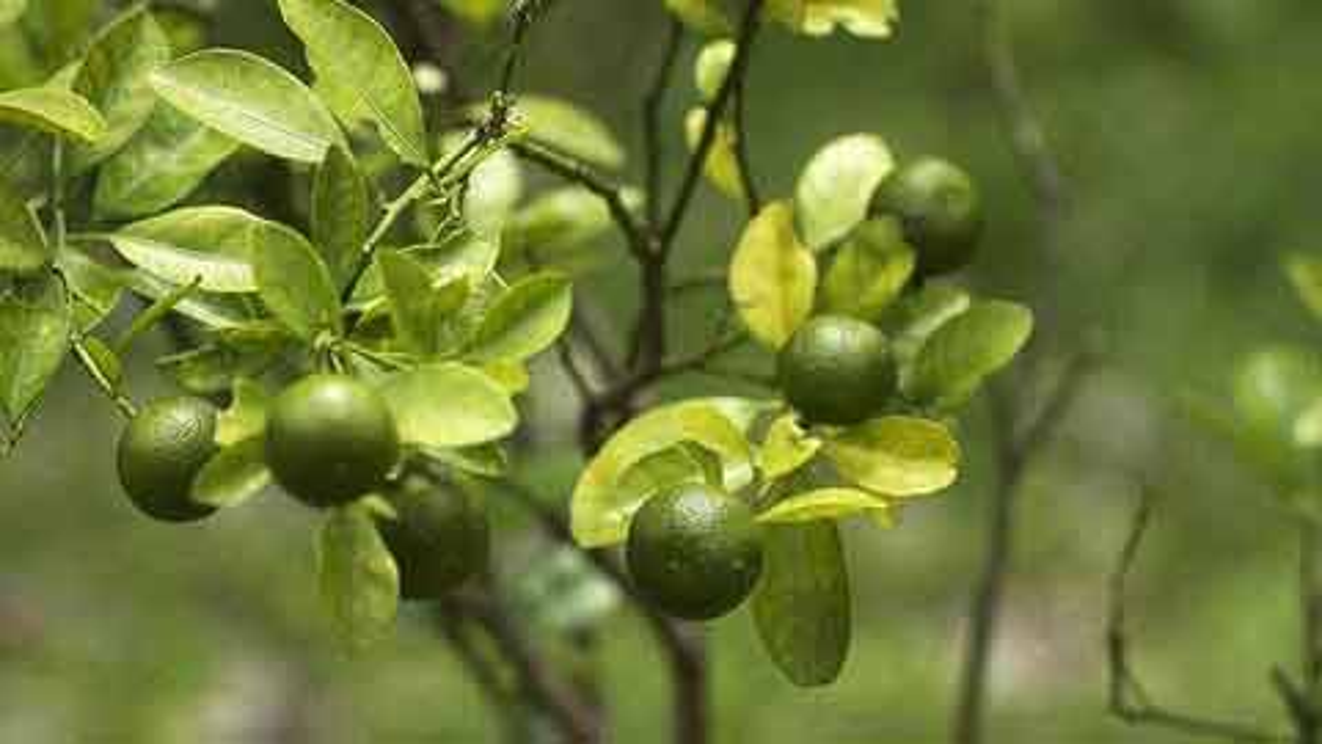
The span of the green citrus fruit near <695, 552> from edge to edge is 4cm.
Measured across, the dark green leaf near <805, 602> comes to 3cm.
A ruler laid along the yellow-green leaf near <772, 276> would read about 4cm.
